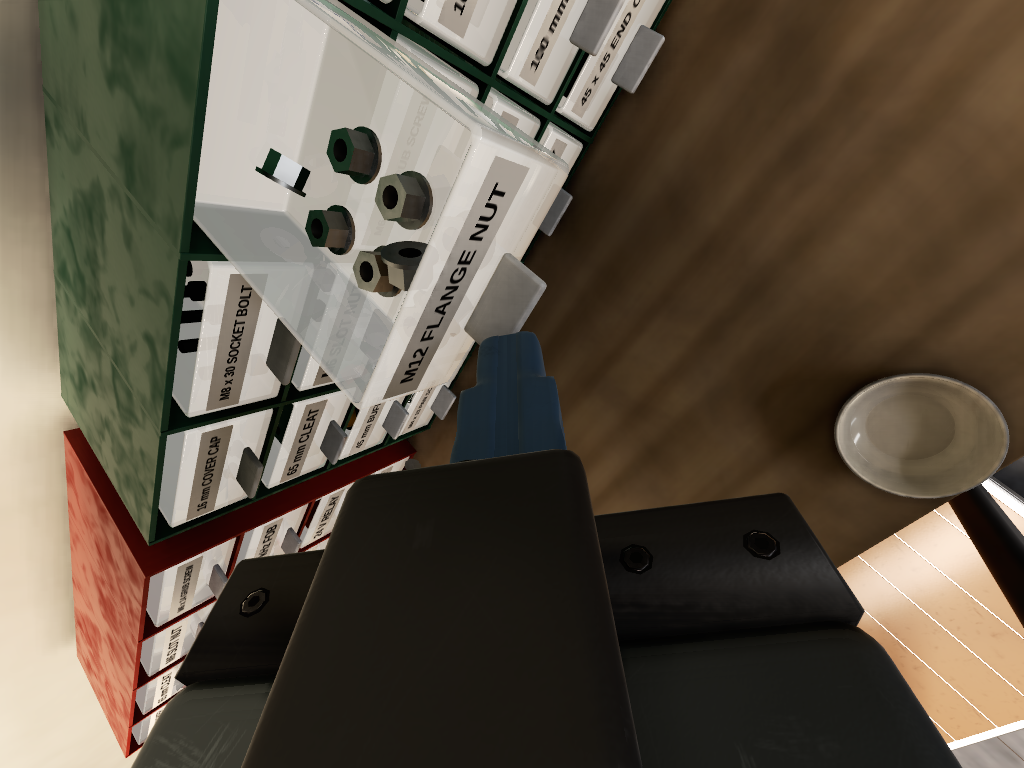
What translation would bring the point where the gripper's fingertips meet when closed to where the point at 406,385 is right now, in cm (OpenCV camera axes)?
(-4.7, 0.7, 3.3)

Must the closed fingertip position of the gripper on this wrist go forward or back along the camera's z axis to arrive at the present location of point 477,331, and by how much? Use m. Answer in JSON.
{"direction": "forward", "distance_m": 0.031}

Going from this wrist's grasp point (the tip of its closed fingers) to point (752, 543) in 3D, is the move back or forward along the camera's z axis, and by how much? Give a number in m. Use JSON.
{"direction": "back", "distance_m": 0.095}

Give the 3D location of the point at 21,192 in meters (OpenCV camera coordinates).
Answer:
(-0.329, -0.129, 0.296)

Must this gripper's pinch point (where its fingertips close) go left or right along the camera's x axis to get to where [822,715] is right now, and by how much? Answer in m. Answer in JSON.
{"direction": "right", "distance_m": 0.032}

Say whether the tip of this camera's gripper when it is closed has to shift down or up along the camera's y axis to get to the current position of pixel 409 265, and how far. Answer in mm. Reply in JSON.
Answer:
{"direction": "up", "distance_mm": 45}

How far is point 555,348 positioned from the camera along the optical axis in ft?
1.482

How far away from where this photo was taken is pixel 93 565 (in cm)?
45.7

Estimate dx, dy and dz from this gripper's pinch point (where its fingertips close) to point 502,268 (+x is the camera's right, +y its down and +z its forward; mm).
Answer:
(-5, -40, 18)

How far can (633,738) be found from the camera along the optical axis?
32 millimetres

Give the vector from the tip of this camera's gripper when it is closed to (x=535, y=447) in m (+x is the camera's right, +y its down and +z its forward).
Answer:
(0.004, 0.021, -0.057)

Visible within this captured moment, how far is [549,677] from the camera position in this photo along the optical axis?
3.5 cm

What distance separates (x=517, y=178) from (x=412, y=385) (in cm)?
9.6

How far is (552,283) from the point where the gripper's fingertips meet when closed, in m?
0.298

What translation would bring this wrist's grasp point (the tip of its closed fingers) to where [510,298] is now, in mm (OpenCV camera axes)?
(-2, -28, 19)

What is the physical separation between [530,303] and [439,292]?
0.036m

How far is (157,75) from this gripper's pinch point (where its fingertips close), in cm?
19.2

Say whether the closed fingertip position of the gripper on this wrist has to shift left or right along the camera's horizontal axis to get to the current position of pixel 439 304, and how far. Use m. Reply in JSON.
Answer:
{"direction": "left", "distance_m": 0.028}

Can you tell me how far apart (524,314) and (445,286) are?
34mm

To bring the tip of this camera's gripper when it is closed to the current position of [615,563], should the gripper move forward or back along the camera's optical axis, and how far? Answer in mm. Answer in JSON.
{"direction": "back", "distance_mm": 93}
